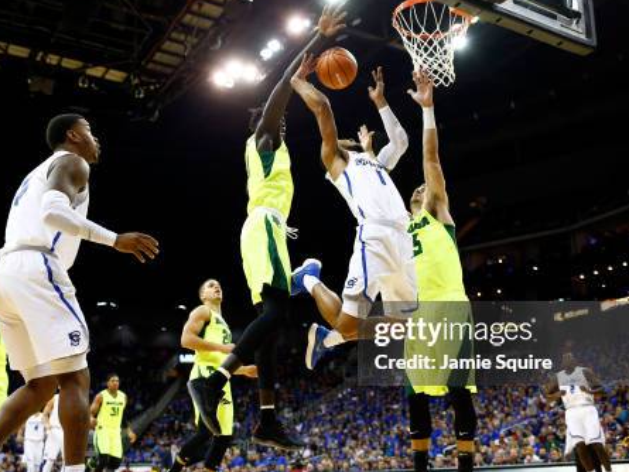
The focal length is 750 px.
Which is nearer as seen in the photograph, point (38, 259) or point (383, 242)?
point (38, 259)

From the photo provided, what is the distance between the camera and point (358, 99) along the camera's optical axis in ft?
69.4

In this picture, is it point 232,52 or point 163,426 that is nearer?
point 232,52

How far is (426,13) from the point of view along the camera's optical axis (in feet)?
27.9

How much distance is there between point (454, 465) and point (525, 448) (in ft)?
4.90

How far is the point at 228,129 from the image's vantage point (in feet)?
67.7

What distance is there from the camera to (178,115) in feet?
65.1

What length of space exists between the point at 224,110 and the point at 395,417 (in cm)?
931

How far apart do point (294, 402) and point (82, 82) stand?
53.4 feet

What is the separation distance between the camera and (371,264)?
4.84 m

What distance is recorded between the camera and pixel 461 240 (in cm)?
2742

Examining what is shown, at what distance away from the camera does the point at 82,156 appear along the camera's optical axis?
164 inches

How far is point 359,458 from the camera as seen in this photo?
17.2 metres

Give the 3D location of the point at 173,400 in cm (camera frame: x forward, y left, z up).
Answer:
(2921, 557, -649)

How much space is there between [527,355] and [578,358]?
12.7ft

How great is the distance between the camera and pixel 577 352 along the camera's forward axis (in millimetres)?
21999

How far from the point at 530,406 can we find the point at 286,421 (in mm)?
10537

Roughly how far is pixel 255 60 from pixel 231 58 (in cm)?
99

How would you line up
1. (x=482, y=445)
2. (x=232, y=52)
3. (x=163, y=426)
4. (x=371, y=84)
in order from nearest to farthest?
1. (x=232, y=52)
2. (x=482, y=445)
3. (x=371, y=84)
4. (x=163, y=426)

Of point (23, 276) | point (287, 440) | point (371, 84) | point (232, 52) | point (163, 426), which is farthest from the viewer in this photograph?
point (163, 426)

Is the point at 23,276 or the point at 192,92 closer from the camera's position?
the point at 23,276

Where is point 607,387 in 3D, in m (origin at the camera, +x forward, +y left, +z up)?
(16.97, -6.51, -3.39)

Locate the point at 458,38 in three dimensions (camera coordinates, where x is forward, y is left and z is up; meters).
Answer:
(7.16, -1.35, 1.86)
